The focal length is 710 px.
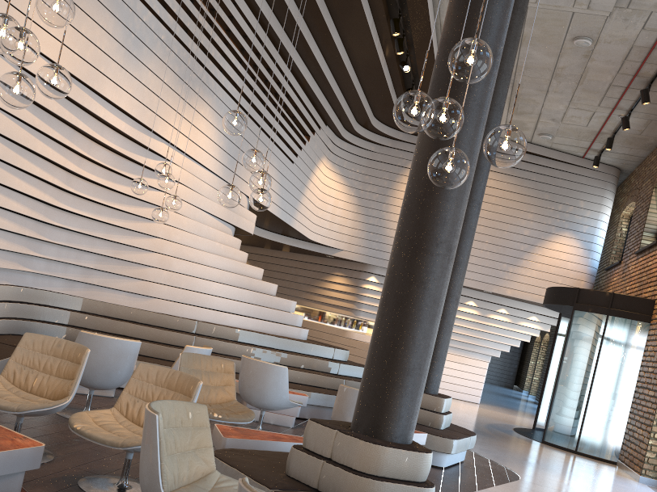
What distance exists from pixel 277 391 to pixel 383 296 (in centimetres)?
302

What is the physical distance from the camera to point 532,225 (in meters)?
16.6

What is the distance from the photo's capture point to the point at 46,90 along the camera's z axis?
136 inches

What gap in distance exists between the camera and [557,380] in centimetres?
1235

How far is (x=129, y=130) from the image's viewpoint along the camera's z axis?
7.48 metres

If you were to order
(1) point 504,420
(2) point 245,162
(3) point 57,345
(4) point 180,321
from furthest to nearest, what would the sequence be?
1. (1) point 504,420
2. (4) point 180,321
3. (2) point 245,162
4. (3) point 57,345

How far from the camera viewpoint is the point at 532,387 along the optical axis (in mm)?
27209

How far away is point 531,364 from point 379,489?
27831 mm

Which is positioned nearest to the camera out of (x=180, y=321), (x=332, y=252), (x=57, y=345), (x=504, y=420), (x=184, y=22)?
(x=57, y=345)

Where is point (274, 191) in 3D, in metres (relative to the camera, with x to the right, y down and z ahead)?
(-0.94, -0.95, 12.55)

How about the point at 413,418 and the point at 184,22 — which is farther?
the point at 184,22

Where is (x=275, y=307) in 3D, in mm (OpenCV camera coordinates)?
(-757, 878, 10129)

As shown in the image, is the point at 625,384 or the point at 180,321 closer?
the point at 180,321

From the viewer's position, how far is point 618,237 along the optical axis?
17.1m

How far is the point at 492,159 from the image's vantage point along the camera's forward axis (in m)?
2.88

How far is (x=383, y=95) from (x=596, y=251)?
6386 millimetres

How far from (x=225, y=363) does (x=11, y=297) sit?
2737 mm

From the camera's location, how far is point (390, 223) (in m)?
16.5

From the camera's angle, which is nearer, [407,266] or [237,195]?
[407,266]

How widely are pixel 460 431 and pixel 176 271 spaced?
13.0 ft

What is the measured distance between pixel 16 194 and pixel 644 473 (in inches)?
354

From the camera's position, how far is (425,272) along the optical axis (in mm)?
4111

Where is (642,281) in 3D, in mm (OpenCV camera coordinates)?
(5708, 664, 13210)
